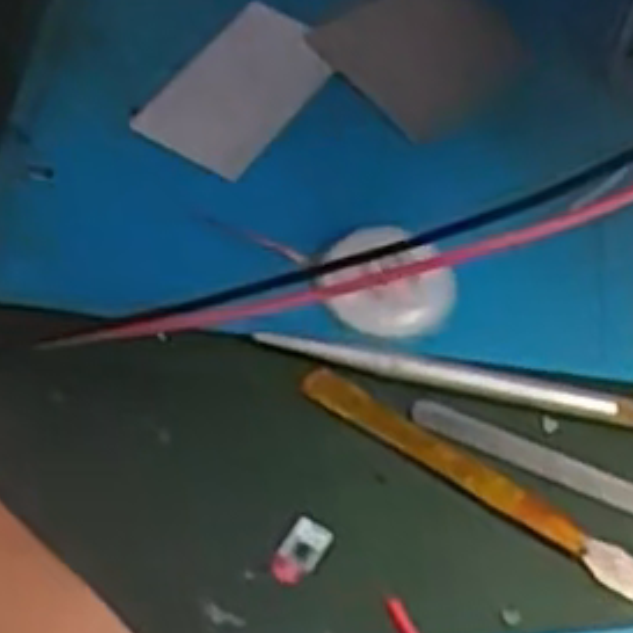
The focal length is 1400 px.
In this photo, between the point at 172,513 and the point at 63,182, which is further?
the point at 63,182

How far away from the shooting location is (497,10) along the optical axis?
1.691 feet

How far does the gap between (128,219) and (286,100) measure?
0.073 meters

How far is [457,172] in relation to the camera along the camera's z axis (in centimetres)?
47.3

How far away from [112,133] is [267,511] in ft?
0.495

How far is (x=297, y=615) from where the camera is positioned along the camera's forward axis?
0.392 m

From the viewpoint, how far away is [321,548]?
40.2 centimetres

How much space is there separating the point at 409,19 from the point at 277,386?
6.44 inches

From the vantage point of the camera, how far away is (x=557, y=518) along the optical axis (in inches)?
16.08

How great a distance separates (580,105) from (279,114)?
0.109 meters

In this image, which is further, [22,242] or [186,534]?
[22,242]

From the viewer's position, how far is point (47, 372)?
0.422 meters

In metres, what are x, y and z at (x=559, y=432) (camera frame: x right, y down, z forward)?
(0.074, 0.035, 0.424)

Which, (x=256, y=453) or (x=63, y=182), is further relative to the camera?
(x=63, y=182)

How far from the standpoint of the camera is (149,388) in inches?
16.55

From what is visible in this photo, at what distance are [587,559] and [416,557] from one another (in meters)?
0.050

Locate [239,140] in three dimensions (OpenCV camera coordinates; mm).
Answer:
(-26, -60, 477)

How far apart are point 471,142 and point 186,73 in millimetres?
103

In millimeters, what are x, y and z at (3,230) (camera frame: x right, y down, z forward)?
(-100, -28, 451)

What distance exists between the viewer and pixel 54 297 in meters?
0.442

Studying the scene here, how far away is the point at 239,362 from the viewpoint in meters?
0.431
